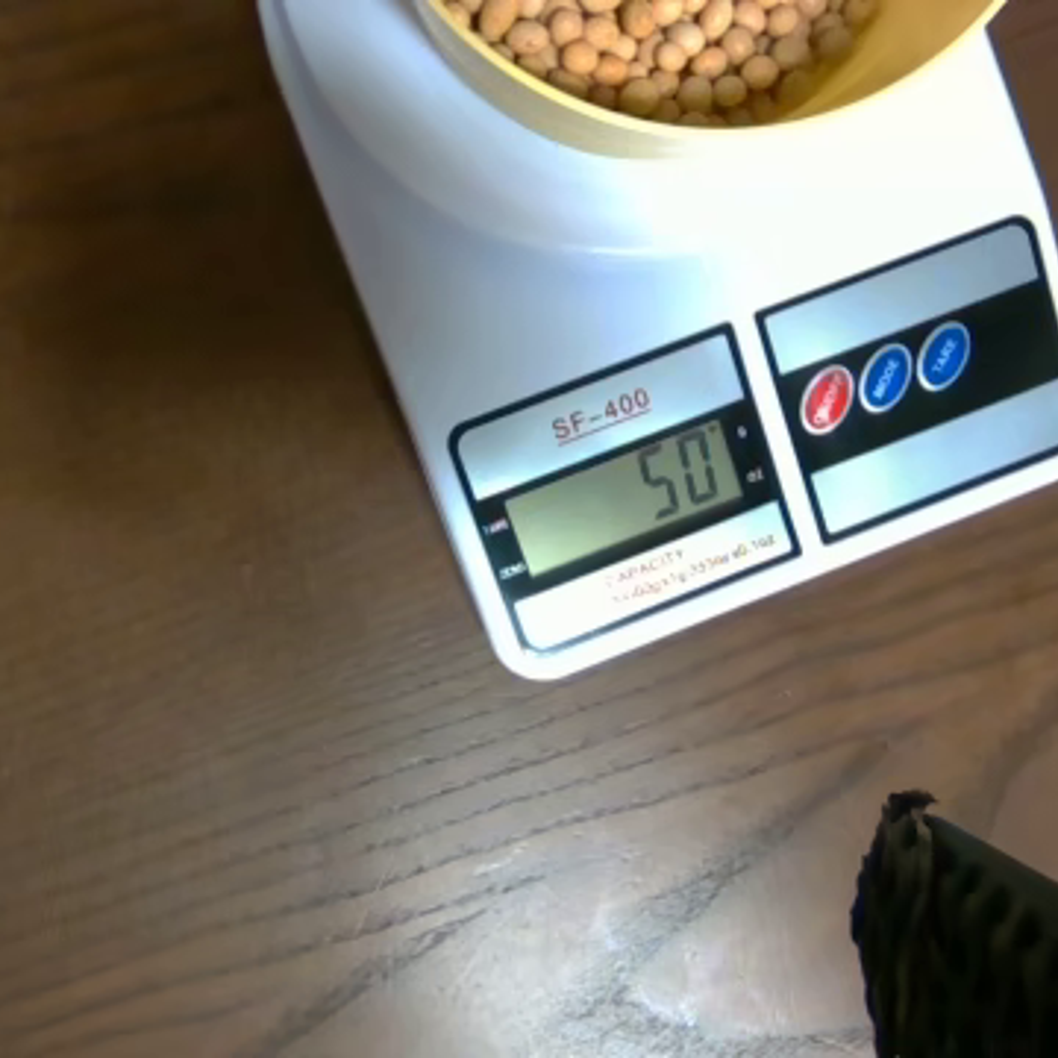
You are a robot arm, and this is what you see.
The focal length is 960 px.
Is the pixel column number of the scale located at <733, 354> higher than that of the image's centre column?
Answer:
yes
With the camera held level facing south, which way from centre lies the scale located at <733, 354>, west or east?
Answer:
west
